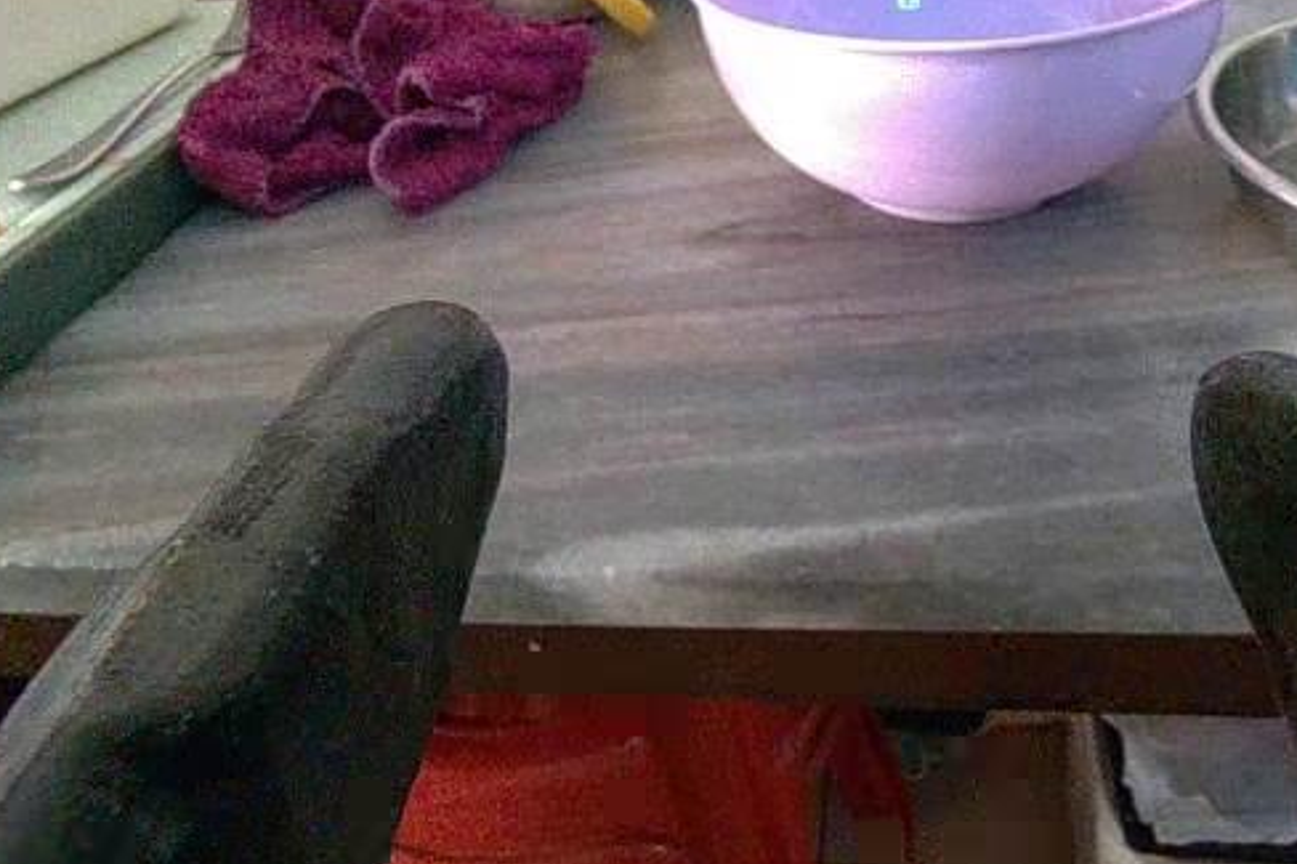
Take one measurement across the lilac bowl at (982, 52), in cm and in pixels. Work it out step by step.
Real size ≈ 11.7 cm
Endpoints: (722, 77), (1219, 30)
Size in the image = √((1219 − 722)² + (77 − 30)²) = 499 px
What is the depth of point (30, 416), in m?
0.263
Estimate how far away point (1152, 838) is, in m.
0.644
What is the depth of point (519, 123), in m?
0.358
